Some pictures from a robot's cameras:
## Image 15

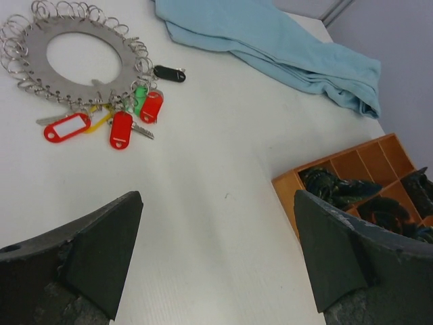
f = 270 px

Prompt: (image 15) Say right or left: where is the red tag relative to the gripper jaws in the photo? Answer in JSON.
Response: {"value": "left"}

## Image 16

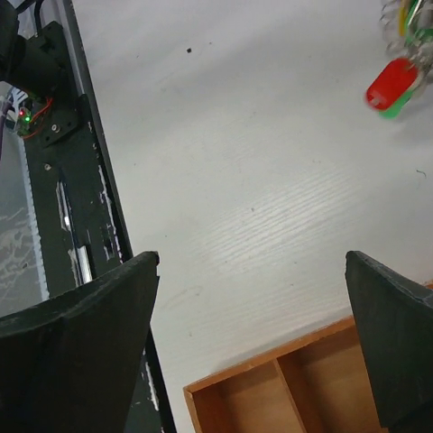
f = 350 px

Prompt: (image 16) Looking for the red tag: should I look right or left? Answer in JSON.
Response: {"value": "right"}

